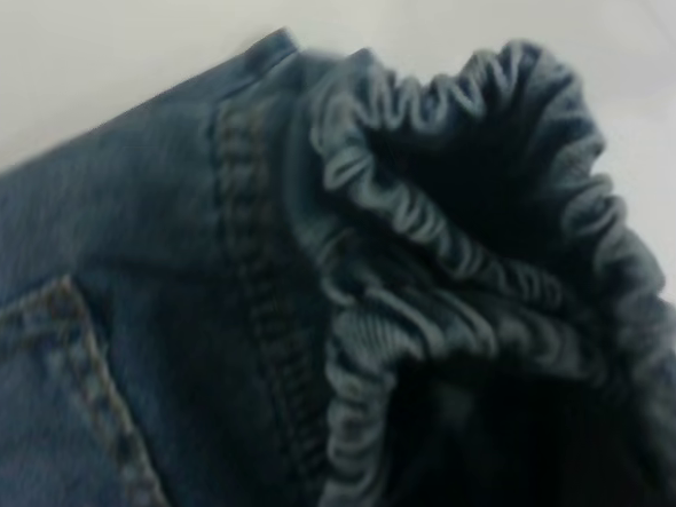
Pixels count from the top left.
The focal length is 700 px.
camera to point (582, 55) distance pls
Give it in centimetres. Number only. 29.4
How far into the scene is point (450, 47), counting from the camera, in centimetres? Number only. 27.9
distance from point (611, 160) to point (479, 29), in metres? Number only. 0.075
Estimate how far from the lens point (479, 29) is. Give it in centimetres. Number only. 28.4
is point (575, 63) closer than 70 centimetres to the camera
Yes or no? Yes.
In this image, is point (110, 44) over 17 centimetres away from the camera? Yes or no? Yes.
